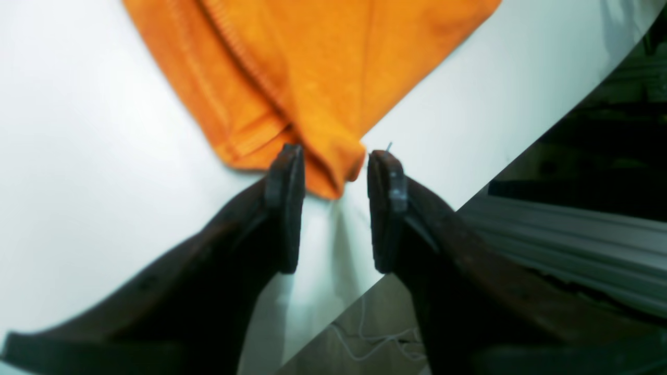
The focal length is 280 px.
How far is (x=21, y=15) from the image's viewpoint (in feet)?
0.35

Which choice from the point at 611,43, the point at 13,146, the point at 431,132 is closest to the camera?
the point at 13,146

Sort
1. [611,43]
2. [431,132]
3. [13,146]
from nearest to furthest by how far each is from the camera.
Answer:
[13,146] < [431,132] < [611,43]

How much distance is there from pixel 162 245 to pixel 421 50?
0.18 m

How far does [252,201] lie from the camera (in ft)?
0.27

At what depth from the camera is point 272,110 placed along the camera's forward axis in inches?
5.59

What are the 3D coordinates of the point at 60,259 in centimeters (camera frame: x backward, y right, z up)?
(-12.3, -12.4, -3.1)

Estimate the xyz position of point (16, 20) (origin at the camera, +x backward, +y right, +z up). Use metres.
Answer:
(-0.107, -0.126, 0.067)

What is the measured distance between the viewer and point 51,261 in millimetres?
122

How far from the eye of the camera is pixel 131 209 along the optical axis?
5.20 inches

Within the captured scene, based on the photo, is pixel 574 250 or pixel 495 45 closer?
pixel 495 45

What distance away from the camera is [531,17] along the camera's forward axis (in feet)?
0.73

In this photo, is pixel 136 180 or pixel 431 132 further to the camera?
pixel 431 132

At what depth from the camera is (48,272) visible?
12.2 centimetres

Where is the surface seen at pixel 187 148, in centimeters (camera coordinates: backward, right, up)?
(-13.8, -7.4, 2.1)

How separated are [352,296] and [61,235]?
0.15 metres

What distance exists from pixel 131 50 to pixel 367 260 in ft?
0.55

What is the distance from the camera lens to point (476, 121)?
21.3cm

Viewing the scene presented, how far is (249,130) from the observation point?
5.48 inches

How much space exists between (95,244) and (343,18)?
0.17 metres

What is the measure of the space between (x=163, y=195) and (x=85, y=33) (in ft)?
0.24

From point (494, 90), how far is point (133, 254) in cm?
25.7
